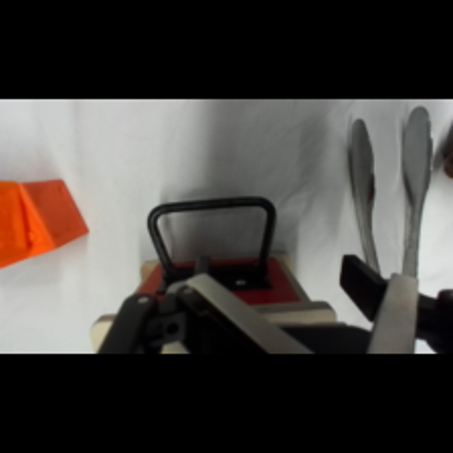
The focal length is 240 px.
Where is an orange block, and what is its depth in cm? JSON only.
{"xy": [35, 217], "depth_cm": 19.3}
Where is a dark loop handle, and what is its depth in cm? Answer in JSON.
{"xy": [170, 272], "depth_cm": 19.7}
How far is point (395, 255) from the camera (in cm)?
26.4
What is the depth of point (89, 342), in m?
0.274
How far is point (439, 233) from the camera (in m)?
0.258
